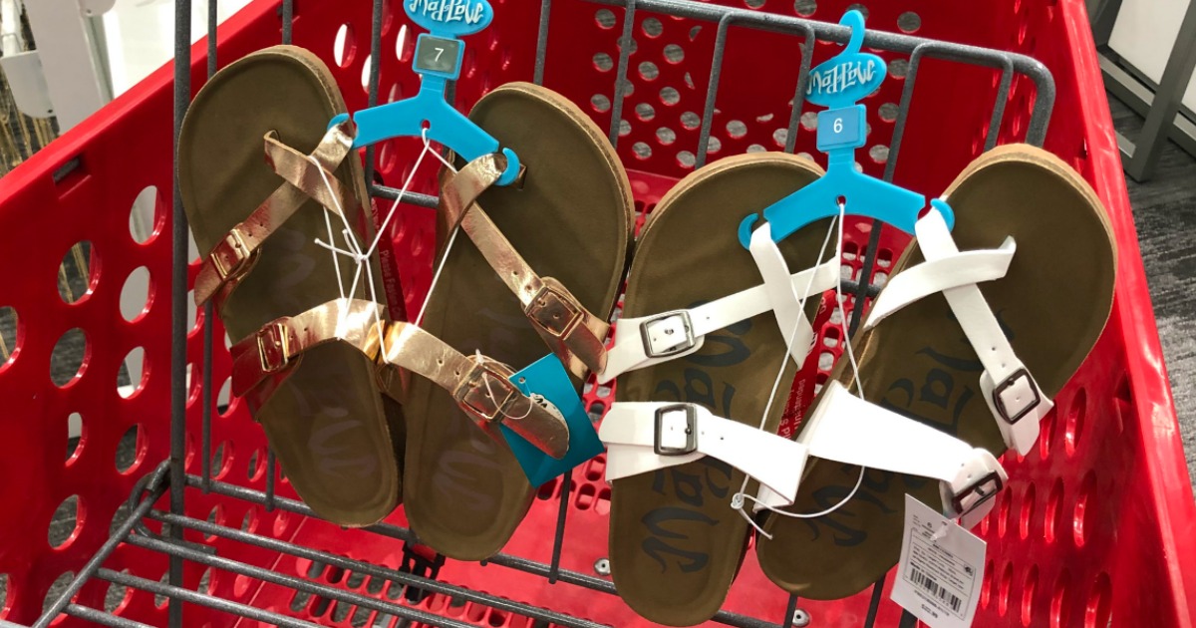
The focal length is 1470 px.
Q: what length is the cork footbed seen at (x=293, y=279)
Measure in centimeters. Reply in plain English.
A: I make the cork footbed seen at (x=293, y=279) about 24.9cm.
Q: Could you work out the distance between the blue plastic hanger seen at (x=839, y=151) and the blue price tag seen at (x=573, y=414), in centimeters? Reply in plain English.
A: roughly 18.3cm
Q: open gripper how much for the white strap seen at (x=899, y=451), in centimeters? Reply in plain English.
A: About 2.5cm, judging by the image.
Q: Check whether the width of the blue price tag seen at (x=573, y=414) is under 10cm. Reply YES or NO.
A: YES
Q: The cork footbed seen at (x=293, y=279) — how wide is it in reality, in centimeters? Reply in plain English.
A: roughly 8.1cm
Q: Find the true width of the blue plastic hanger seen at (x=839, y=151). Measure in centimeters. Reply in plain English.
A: Something like 9.2cm.
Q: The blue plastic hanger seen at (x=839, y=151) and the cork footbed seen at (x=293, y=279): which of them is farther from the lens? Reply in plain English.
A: Looks like the cork footbed.
